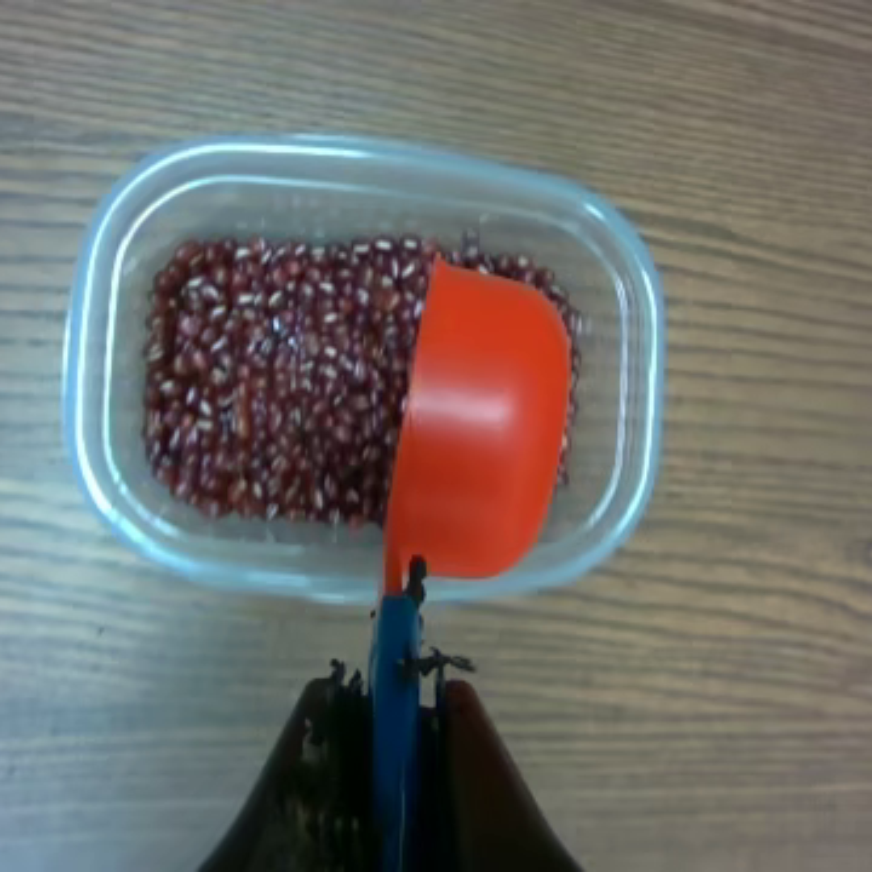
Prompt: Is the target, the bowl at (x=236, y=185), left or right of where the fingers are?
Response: Left

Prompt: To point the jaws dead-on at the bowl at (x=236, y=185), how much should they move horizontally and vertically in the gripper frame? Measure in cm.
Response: Left: 4.9 cm and up: 4.4 cm

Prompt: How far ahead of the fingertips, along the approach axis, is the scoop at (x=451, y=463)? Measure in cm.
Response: 6.1 cm

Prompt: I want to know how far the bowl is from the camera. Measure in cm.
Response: 20.8 cm

